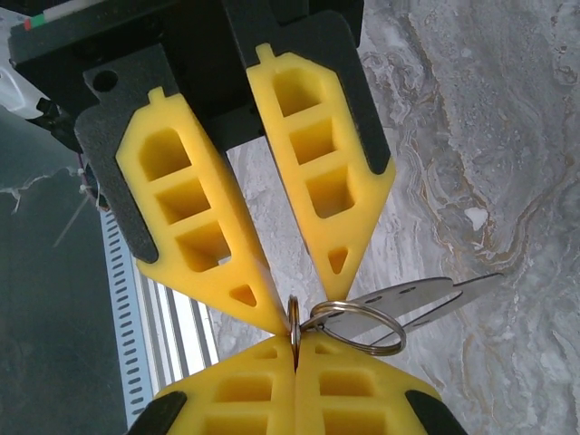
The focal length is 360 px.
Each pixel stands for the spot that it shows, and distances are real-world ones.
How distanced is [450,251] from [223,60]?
0.288m

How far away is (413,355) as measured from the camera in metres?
0.313

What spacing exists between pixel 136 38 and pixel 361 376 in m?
0.096

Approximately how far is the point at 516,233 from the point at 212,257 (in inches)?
12.09

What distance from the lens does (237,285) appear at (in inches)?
3.28

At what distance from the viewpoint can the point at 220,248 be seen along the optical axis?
0.314 ft

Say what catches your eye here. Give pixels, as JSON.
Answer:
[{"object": "flat grey metal key", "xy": [427, 294]}, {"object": "keyring", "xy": [294, 316]}]

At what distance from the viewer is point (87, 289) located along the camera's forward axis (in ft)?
1.518

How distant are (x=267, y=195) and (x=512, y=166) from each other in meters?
0.247

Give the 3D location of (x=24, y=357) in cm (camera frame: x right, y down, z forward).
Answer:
(-35.8, 18.7, 46.9)

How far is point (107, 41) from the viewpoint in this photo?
8.7 cm

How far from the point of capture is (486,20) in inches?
14.68

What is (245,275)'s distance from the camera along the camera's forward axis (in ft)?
0.273

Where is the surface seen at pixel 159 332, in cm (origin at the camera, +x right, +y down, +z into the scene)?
(-15.3, 13.3, 40.8)

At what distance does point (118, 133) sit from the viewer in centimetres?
8.2

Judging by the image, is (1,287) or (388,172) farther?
(1,287)

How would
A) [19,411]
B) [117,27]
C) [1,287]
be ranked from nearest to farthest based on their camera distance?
[117,27] → [19,411] → [1,287]

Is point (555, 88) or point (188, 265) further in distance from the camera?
point (555, 88)
